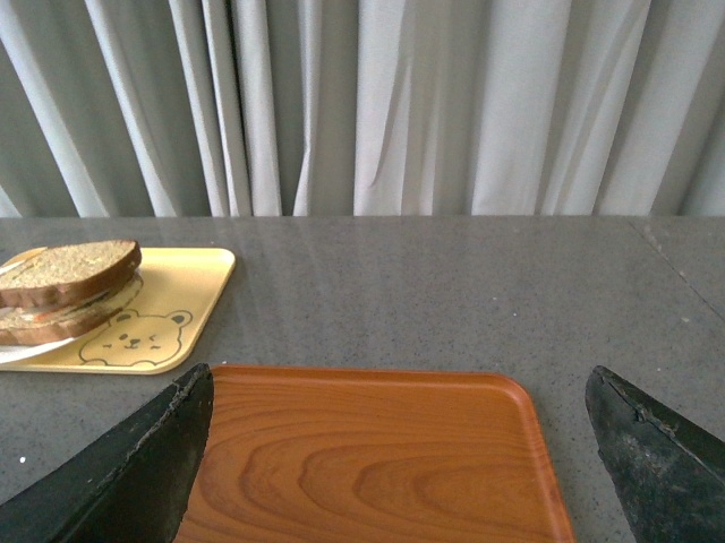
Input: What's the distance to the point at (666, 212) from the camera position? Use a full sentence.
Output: The point at (666, 212) has a depth from the camera of 705 millimetres.
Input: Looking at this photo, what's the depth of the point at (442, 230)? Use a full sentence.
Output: From the lens, the point at (442, 230) is about 662 millimetres away.
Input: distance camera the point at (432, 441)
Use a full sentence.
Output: The range from the camera to the point at (432, 441) is 359 millimetres.
